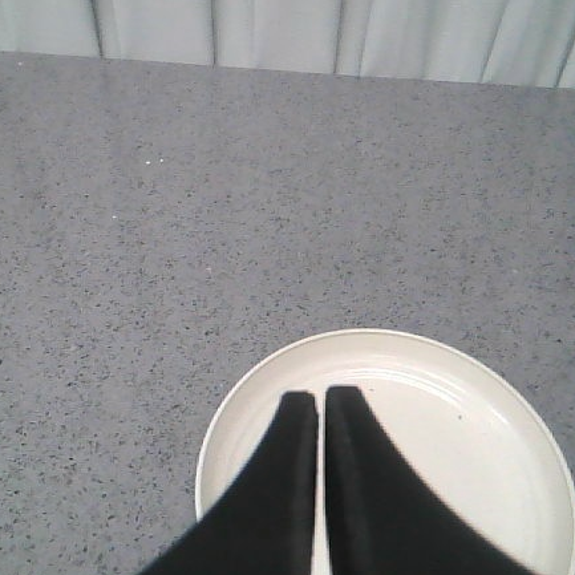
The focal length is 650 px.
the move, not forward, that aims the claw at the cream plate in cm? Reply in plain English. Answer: 8.8 cm right and 16.0 cm down should do it.
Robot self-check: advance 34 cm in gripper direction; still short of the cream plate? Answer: No.
